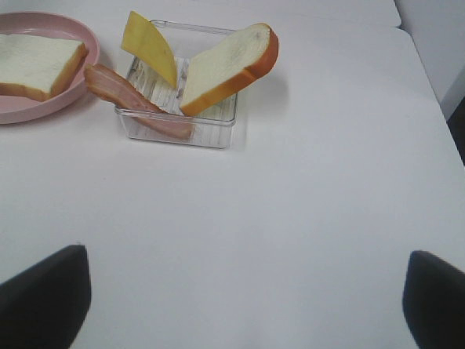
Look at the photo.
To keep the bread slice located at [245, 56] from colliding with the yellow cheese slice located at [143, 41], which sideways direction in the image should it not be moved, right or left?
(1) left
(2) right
(1)
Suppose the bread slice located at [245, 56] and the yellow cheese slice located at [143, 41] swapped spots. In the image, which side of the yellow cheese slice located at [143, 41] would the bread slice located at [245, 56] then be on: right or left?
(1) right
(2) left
(2)
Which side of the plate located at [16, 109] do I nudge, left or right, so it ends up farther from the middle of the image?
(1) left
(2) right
(2)
